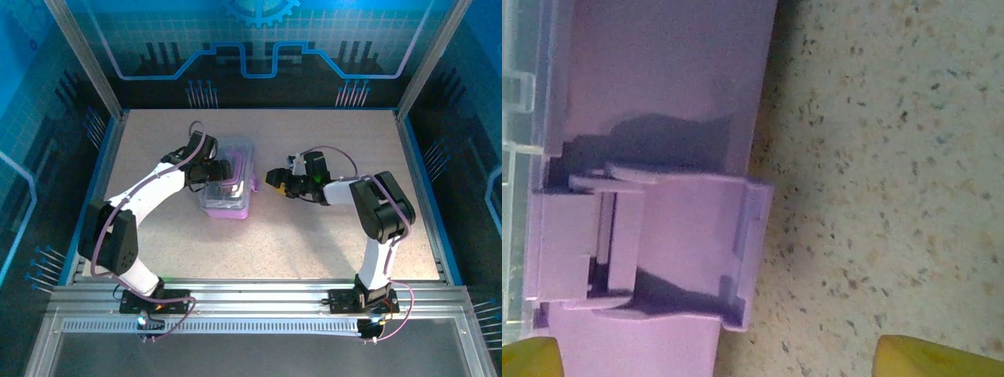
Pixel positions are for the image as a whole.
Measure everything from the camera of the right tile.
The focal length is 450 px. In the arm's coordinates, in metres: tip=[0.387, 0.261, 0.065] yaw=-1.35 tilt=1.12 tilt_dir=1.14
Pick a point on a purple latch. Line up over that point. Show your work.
Purple latch: pixel (652, 246)
Spot straight below the gripper: (888, 331)
Error right in the picture: about -0.041 m
Error up in the picture: about 0.024 m
Picture right, in the arm's axes = (cos(yaw), sin(yaw)) = (cos(-1.35), sin(-1.35)) = (0.219, -0.976)
Picture up, in the arm's axes = (-sin(yaw), cos(yaw)) = (0.976, 0.219)
Move = error right * picture right + error up * picture up = -0.041 * (0.219, -0.976) + 0.024 * (0.976, 0.219) = (0.014, 0.045) m
Target = tip + move = (0.387, 0.261) + (0.014, 0.045) = (0.401, 0.306) m
Length of the move = sqrt(0.014^2 + 0.045^2) = 0.047 m
Lined up before the move (within 0.02 m)? 0.047 >= 0.02, so no
